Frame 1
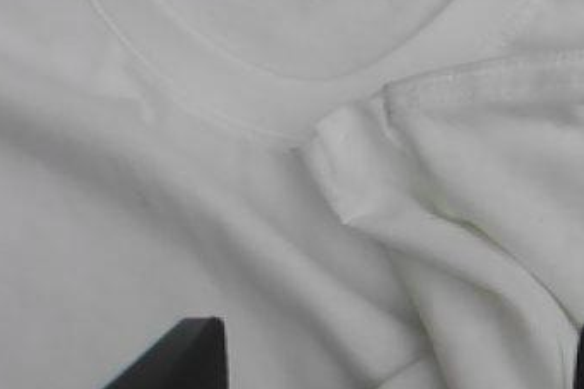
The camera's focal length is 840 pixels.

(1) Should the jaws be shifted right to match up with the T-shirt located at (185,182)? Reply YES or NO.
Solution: NO
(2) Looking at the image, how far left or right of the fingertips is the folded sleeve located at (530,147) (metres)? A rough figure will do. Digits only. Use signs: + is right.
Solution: 0.04
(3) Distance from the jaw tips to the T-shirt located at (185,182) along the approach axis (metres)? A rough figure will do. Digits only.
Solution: 0.16
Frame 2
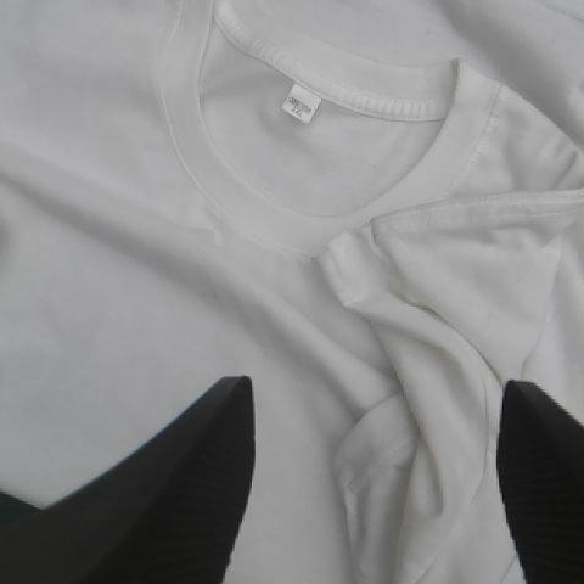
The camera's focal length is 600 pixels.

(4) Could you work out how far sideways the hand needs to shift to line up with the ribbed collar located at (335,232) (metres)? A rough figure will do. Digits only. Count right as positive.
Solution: -0.02
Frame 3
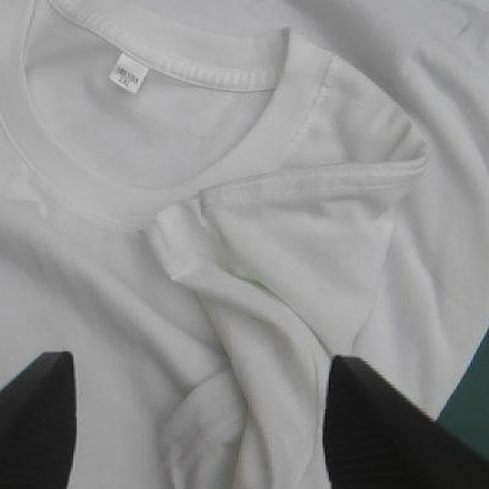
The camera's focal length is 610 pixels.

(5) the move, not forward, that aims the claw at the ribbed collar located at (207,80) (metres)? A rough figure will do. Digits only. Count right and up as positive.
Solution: 0.01, 0.04
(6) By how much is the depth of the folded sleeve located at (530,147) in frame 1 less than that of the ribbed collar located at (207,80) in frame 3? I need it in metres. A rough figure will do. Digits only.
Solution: 0.06
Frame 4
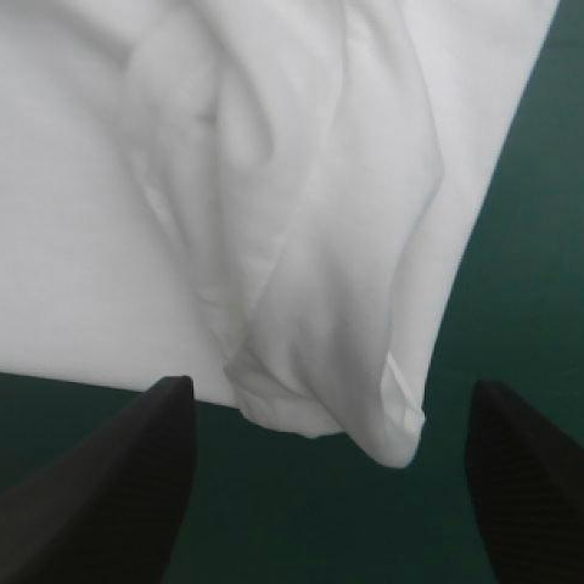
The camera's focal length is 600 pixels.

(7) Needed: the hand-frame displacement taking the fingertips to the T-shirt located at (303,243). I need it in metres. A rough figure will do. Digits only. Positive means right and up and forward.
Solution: -0.01, 0.03, 0.04
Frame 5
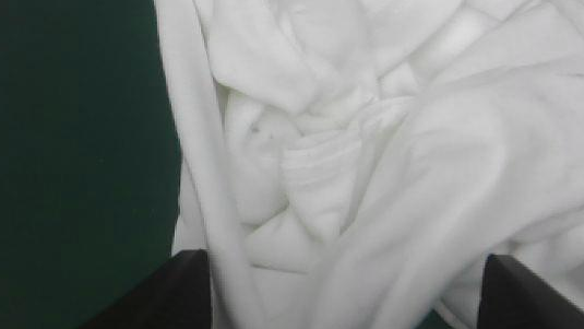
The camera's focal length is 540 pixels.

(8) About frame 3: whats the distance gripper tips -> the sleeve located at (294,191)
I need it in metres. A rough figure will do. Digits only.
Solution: 0.17
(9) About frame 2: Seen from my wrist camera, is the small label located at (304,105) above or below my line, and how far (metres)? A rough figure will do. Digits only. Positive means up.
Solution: 0.04
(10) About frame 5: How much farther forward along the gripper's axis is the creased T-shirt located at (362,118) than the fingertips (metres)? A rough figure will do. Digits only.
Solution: 0.05
